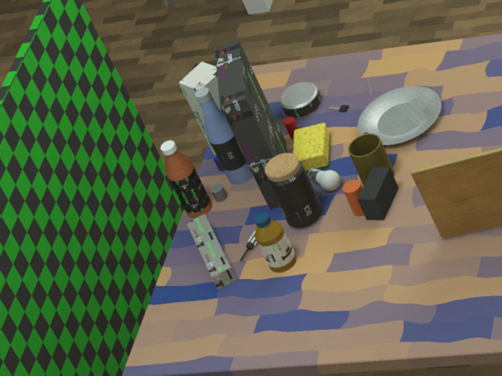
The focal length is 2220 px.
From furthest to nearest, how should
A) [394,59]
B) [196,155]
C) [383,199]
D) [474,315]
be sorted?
[196,155], [394,59], [383,199], [474,315]

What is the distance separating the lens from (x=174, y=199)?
206.15 inches

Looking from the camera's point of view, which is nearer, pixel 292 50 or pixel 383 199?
pixel 383 199

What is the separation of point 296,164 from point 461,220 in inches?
14.04

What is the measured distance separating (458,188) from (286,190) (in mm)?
386

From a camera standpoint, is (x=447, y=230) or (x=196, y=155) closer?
(x=447, y=230)

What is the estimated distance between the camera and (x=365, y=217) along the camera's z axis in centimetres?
436.4

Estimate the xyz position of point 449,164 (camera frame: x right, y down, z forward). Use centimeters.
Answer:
(36.5, -4.3, 408.4)

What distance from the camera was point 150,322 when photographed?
4.375 metres

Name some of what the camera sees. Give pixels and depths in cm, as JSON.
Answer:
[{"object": "can", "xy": [300, 99], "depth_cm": 468.5}]

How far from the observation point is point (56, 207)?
4.716 meters

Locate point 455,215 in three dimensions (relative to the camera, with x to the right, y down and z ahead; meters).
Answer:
(0.387, 0.051, 4.191)

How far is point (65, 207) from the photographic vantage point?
475.3 centimetres

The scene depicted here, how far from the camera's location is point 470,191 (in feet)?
13.586

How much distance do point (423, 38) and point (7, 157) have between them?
5.631 ft

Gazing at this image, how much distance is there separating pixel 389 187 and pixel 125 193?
2.785 feet

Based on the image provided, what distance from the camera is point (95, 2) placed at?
6.662 m

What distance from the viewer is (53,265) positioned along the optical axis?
4683 millimetres
